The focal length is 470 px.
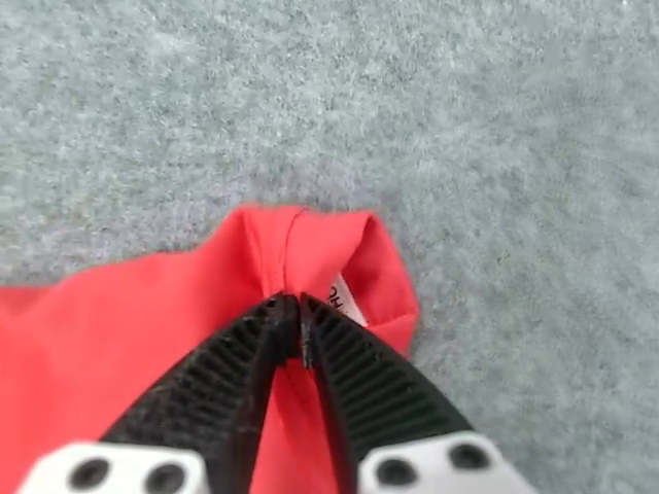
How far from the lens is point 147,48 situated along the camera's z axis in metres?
0.174

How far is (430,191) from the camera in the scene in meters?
0.174

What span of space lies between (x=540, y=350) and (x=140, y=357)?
138 mm

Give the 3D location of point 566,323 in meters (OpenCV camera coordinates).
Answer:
(0.089, 0.030, 0.171)

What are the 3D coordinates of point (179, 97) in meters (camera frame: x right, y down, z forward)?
(-0.053, -0.053, 0.173)

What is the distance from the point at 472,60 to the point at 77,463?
17.7 cm

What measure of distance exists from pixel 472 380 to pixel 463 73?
0.114m

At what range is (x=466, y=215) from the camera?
173mm

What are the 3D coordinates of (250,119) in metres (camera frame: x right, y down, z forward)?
(-0.027, -0.045, 0.173)

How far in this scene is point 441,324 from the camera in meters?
0.169

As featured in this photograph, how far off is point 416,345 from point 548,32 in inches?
5.16

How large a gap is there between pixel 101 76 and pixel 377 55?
103mm

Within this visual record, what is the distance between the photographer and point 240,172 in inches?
6.74

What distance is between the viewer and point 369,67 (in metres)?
0.177

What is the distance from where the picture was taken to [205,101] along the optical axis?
173 mm

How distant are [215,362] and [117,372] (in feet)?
0.215

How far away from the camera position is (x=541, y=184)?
0.176 m

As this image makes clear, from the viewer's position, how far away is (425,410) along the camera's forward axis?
90 mm
